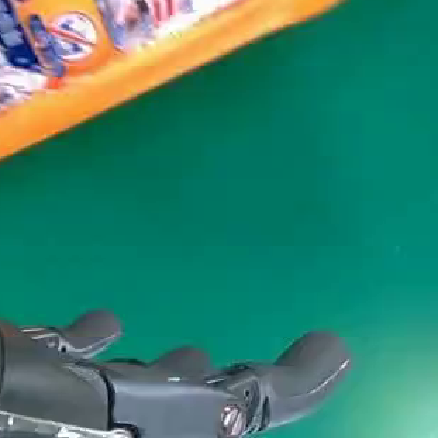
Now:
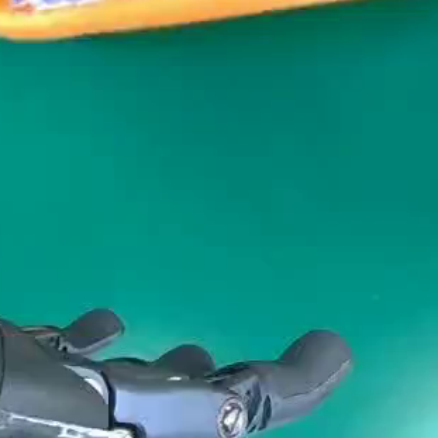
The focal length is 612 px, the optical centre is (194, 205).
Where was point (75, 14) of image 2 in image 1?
out of view
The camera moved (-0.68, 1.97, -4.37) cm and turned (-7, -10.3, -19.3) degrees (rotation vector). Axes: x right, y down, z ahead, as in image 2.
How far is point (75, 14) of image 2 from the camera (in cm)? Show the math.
In image 1: out of view, so can't triangulate
Estimated depth ≈ 23.9 cm
